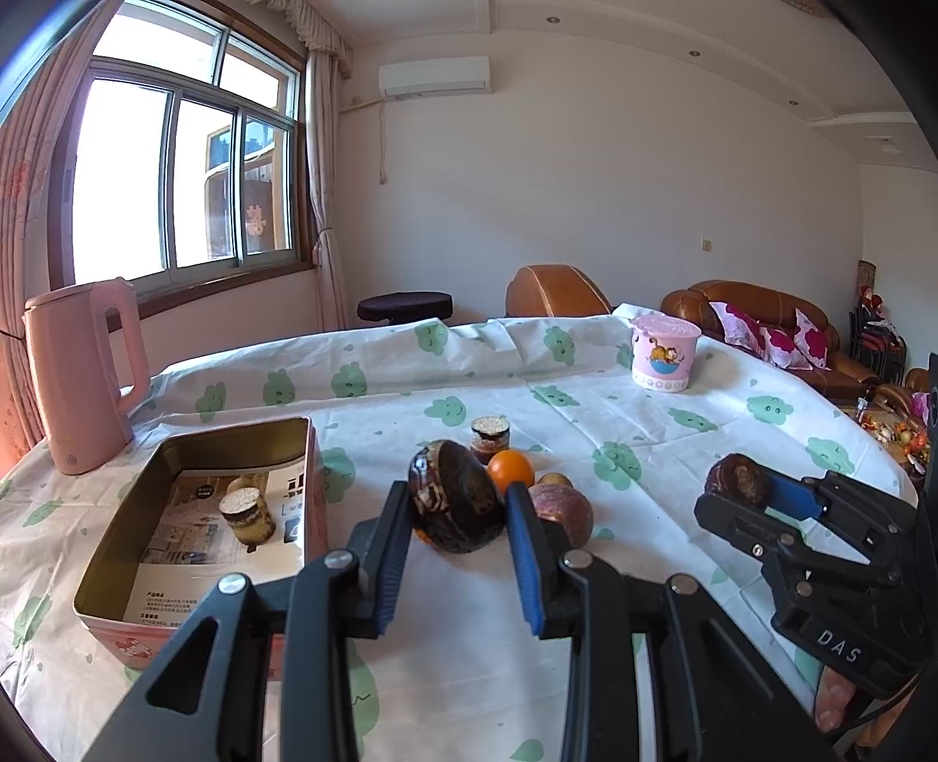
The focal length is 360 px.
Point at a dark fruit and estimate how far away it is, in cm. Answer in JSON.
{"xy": [457, 512], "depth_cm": 10.3}
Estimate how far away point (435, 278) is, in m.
2.453
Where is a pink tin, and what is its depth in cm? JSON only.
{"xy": [662, 340], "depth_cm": 39.1}
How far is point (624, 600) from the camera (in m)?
0.061
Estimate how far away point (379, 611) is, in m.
0.067
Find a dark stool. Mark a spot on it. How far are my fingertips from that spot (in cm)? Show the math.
Where the fingertips would meet: pixel (458, 494), depth ≈ 13.1 cm
Dark stool: pixel (398, 308), depth ≈ 201.4 cm
Ahead = object depth − fingertip depth = 201.4 − 13.1 = 188.3 cm
Right of the fingertips ≈ -34.7 cm
Down from the fingertips ≈ -57.5 cm
Distance = √(ahead² + right² + down²) = √(188.3² + (-34.7)² + (-57.5)²) = 199.9 cm
